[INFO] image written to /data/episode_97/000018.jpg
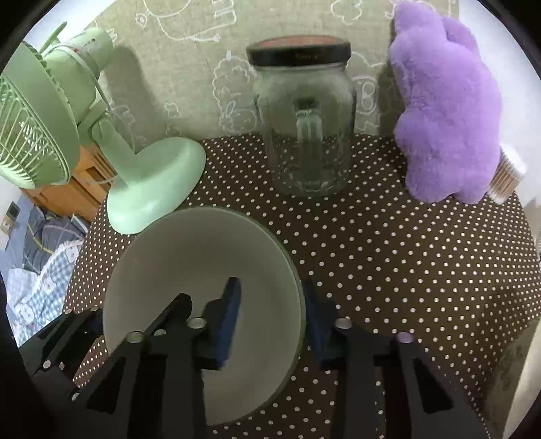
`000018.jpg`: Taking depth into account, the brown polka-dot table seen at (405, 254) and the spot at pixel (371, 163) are 10.6 centimeters apart.
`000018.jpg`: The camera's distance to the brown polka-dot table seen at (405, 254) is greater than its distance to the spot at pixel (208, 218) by 2.6 centimeters.
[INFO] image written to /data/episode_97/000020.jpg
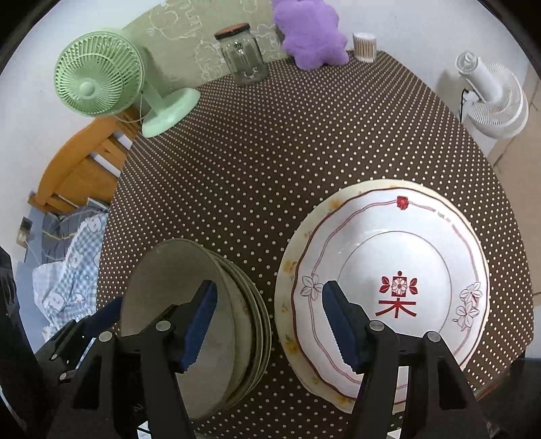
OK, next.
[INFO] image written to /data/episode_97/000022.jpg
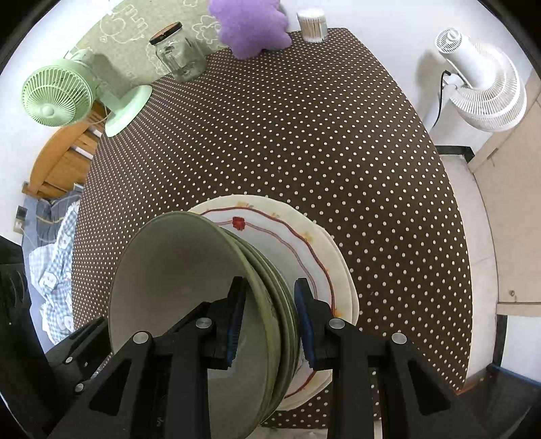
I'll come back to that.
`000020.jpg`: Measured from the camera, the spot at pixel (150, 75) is 35.8 centimeters away.
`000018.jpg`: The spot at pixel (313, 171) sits 15.3 centimeters from the camera.
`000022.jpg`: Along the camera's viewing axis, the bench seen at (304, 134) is 22.6 centimeters out.
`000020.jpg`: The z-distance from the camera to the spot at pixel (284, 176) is 24.2 centimeters.
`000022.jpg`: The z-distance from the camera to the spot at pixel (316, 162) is 21.4 centimeters.
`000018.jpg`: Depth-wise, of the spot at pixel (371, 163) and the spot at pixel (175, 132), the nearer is the spot at pixel (371, 163).
